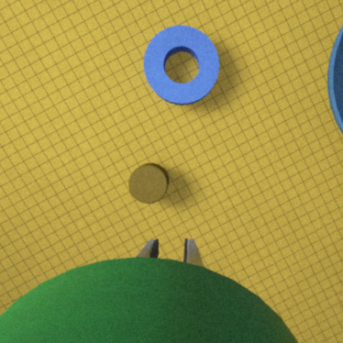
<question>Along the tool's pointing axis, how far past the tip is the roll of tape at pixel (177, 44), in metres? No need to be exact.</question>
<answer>0.14 m in the pointing direction.</answer>
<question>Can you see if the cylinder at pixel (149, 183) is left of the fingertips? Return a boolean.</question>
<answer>true</answer>
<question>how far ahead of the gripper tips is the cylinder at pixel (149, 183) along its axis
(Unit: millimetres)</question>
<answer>It's 134 mm.</answer>
